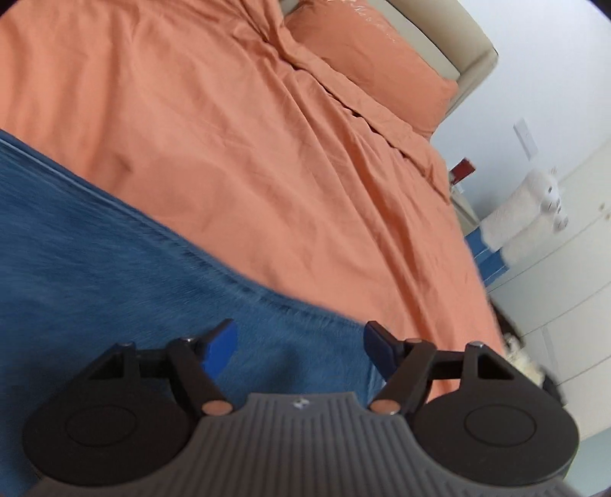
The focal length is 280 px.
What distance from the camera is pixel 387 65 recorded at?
664mm

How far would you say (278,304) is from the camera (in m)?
0.202

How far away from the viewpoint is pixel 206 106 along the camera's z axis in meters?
0.267

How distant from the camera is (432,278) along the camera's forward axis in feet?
1.064

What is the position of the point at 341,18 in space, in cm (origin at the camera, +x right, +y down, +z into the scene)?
(10.1, -66.6, 57.9)

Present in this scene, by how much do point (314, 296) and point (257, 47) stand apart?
49.3cm

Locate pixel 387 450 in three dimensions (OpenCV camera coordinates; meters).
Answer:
(0.015, 0.036, 0.042)

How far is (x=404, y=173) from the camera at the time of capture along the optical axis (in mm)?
537

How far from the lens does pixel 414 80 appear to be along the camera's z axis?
71.5 cm

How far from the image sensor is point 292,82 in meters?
0.429

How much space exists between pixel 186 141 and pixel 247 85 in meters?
0.196

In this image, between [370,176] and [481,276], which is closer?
[370,176]

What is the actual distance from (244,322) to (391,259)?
0.640 feet

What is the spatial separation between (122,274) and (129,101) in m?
0.173

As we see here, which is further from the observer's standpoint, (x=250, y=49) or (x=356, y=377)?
(x=250, y=49)

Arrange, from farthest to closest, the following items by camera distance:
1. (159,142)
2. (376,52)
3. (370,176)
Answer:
1. (376,52)
2. (370,176)
3. (159,142)

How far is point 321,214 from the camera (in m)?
0.282

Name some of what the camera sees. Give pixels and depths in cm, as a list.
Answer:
- orange pillow (367, 65): 64.7 cm
- white plush toy (527, 207): 105.1 cm
- pants (115, 268): 13.9 cm
